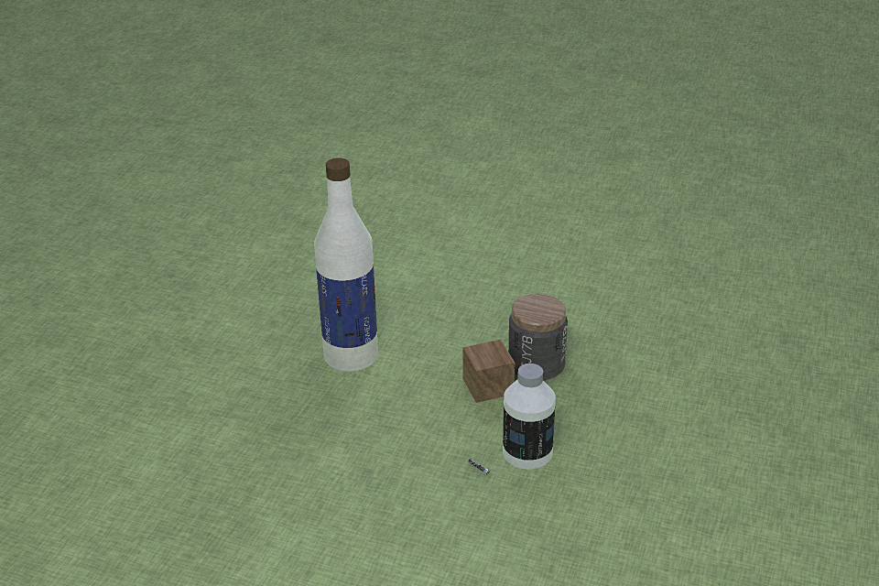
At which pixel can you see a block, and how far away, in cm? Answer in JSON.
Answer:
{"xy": [487, 370], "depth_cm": 156.3}

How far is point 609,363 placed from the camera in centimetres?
165.3

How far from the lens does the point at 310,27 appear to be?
264.6cm

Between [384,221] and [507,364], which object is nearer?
[507,364]

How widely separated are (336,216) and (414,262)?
353 millimetres

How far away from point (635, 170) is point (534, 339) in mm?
626

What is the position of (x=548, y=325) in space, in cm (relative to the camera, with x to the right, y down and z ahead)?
(14.1, 4.2, 156.9)

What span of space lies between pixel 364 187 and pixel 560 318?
0.603 meters

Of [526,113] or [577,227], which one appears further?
[526,113]

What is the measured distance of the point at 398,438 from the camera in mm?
1534

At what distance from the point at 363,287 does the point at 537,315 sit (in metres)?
0.232

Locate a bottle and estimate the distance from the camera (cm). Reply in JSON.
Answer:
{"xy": [528, 419], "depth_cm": 143.8}

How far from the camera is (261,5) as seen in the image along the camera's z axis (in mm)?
2757

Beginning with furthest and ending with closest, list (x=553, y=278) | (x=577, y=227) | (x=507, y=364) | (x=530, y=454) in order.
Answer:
(x=577, y=227)
(x=553, y=278)
(x=507, y=364)
(x=530, y=454)

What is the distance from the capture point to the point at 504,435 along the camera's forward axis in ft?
4.854

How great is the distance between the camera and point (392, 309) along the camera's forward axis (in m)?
1.767

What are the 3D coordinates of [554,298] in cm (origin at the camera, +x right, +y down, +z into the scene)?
(15.4, 0.8, 161.3)

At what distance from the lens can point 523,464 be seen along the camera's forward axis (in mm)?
1480

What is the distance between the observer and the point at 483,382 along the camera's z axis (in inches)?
61.92
